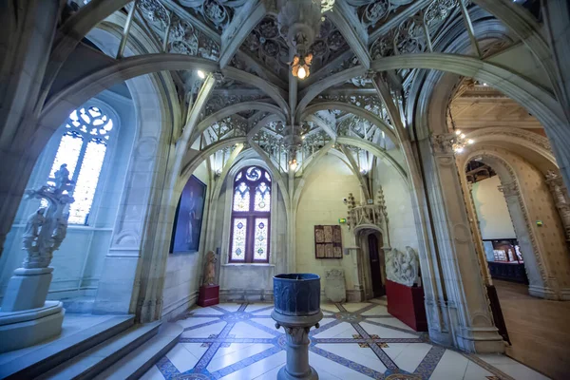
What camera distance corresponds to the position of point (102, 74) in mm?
2207

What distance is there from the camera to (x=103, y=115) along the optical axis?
4918 mm

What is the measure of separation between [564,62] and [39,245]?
6.12m

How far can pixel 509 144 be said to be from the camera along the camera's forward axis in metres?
6.84

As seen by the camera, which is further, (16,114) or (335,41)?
(335,41)

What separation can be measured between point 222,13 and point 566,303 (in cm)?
1108

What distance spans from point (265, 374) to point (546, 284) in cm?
921

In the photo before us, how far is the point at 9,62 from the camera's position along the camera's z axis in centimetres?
135

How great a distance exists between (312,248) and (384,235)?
239 centimetres

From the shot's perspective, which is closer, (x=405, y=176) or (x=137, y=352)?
(x=137, y=352)

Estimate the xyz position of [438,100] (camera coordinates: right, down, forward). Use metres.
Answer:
(3.01, -1.76, 3.91)

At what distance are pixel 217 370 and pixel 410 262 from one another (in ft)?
13.9

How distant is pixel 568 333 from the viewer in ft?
11.7

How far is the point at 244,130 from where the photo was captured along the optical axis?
6.13m

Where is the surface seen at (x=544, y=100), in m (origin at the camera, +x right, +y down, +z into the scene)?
(2.65, -0.92, 2.03)

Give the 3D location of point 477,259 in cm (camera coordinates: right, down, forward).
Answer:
(330, 120, 341)

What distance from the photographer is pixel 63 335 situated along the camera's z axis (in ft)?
8.49

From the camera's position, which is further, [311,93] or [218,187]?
[218,187]

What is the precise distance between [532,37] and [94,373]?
5.92 m

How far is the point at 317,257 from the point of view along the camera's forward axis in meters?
6.91

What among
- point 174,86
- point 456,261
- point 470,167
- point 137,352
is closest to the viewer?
point 137,352

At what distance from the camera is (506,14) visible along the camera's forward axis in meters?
2.06

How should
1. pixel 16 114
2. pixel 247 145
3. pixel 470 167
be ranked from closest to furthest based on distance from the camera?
1. pixel 16 114
2. pixel 247 145
3. pixel 470 167
